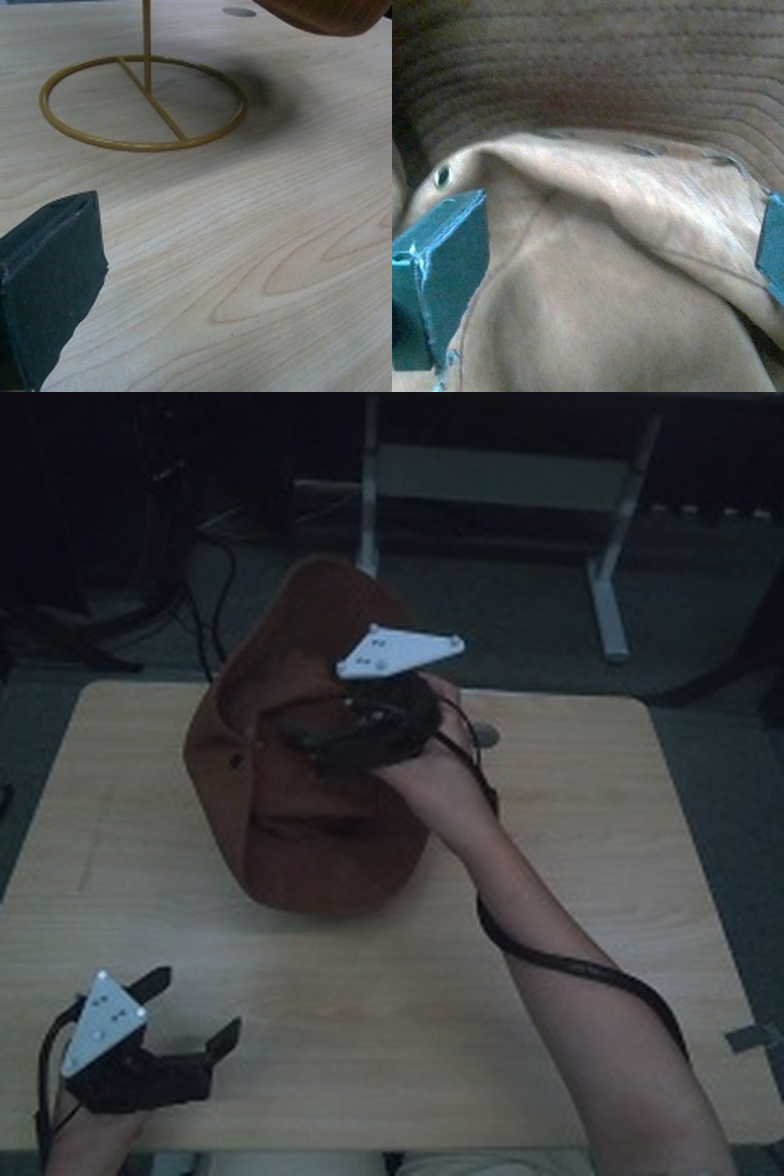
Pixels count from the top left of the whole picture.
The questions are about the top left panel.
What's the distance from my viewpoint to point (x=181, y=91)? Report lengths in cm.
31.5 centimetres

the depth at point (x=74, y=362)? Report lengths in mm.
140 millimetres

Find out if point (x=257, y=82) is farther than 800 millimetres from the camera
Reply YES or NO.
NO

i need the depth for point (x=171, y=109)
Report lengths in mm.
289 millimetres

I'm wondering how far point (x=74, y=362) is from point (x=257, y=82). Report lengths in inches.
11.2 inches

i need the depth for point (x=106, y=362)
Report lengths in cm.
14.0 centimetres

